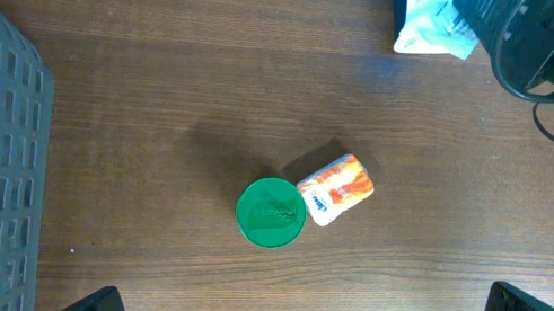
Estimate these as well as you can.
### Pixel (366, 134) closer than pixel (2, 227)?
no

### Find the depth of pixel (156, 216).
41.4 cm

### distance from camera to pixel (176, 17)?
43.6 cm

### Estimate the camera's range to pixel (261, 282).
41.4 cm

### depth from camera for pixel (56, 136)
41.6 cm

